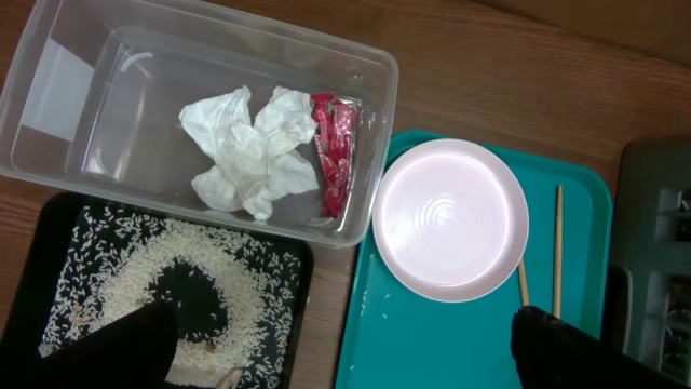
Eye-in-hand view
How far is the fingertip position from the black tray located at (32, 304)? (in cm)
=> approximately 41.7 centimeters
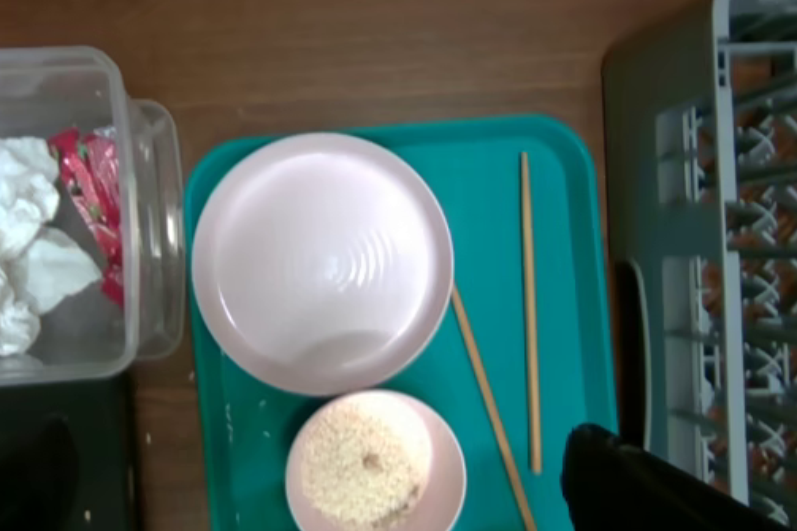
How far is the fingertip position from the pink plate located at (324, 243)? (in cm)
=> approximately 29.2 centimeters
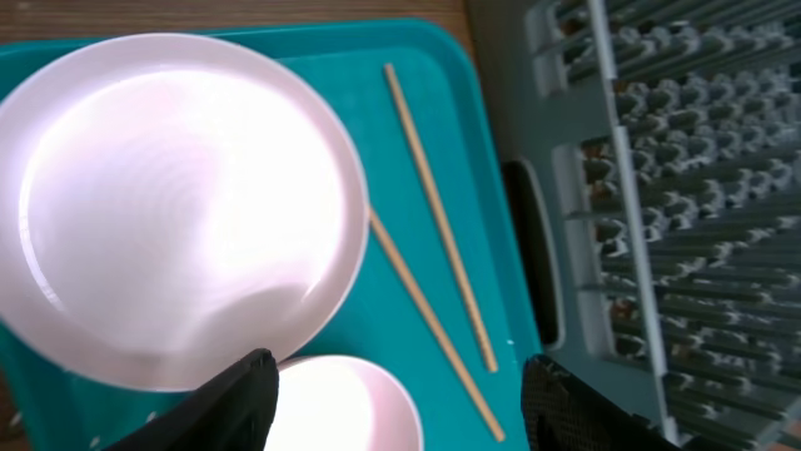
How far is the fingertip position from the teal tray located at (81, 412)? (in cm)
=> approximately 20.5 centimeters
